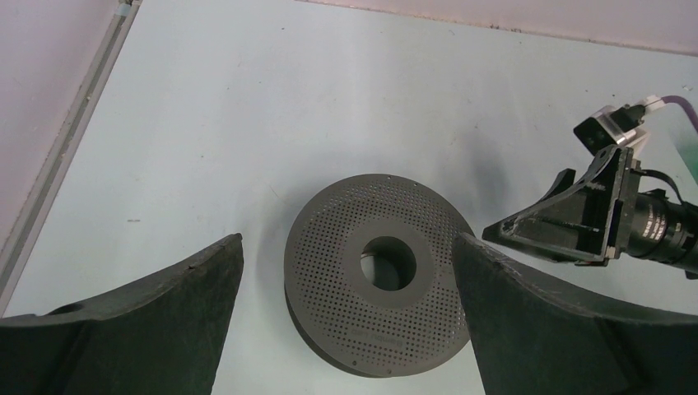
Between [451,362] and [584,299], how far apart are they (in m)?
0.33

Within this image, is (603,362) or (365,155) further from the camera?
(365,155)

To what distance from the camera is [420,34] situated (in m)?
0.62

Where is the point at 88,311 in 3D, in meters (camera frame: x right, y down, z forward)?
(-0.053, 0.023, 0.070)

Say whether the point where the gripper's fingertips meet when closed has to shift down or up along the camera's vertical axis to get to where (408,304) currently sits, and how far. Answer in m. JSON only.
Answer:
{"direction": "down", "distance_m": 0.079}

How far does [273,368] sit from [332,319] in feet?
0.30

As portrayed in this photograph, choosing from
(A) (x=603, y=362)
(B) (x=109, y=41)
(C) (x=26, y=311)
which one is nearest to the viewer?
(A) (x=603, y=362)

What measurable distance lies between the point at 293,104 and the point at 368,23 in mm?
234

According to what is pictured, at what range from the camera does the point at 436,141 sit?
51.0cm

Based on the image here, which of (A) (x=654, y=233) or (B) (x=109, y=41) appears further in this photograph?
(B) (x=109, y=41)

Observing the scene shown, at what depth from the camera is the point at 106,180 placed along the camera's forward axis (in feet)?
1.33

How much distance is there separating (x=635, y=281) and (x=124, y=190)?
635mm

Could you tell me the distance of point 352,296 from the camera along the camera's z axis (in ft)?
1.05

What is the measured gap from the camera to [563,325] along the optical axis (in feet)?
0.24

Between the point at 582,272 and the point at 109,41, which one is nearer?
the point at 582,272

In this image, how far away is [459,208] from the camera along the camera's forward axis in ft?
1.51

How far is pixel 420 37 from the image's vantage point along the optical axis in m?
0.62

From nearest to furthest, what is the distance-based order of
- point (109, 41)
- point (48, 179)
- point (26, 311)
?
point (26, 311) → point (48, 179) → point (109, 41)

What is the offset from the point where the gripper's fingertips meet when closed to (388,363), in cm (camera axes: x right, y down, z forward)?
(3.2, 12.1, 14.8)

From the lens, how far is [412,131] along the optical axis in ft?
1.68

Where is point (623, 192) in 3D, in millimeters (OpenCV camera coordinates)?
(226, -5, 291)

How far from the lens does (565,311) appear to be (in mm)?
72

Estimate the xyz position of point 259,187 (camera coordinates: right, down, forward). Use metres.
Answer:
(-0.112, -0.013, 0.432)

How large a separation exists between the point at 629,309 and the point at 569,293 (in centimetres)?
1.2

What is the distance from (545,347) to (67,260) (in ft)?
1.44

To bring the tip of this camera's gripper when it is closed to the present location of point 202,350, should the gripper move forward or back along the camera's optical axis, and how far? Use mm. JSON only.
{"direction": "back", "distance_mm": 41}

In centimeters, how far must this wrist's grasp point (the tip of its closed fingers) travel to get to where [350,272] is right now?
18.7
